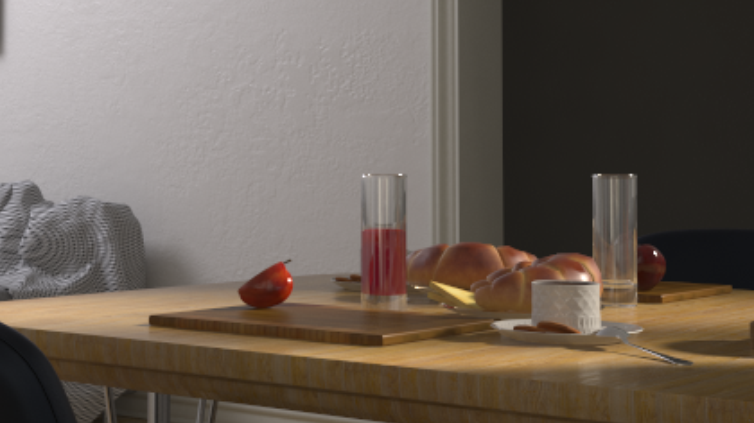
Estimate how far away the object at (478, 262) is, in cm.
179.4
